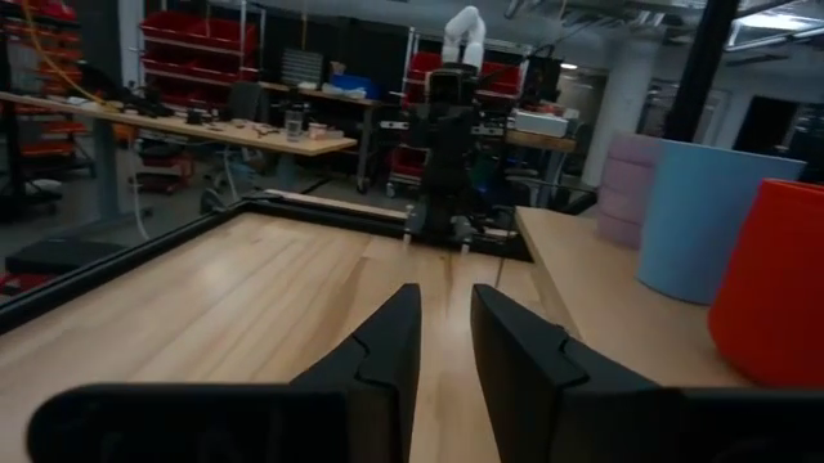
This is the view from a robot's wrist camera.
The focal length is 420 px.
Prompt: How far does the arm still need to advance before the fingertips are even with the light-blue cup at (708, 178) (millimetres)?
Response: Looks like 155 millimetres.

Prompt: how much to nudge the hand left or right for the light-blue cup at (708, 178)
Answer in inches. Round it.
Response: 7 inches to the right.

